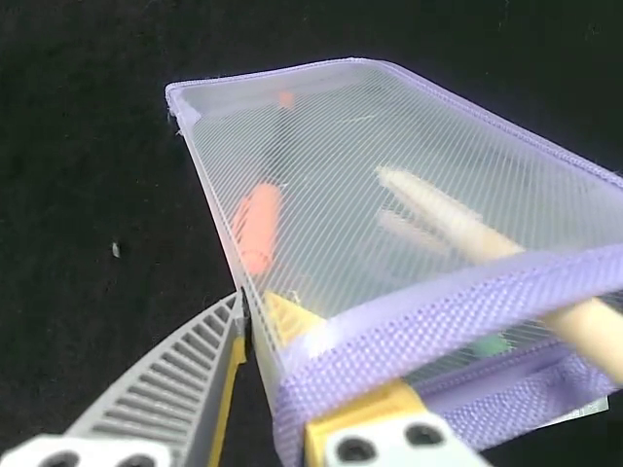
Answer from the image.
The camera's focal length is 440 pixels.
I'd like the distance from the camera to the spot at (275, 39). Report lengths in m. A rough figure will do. 0.26 meters.
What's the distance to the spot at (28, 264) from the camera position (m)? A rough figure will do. 0.23 meters.
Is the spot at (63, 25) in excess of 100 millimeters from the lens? Yes.
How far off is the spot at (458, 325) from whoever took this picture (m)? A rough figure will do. 0.09 meters.
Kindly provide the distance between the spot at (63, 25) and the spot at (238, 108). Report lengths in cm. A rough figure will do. 10 centimeters.
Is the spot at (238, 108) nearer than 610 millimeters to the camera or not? Yes.
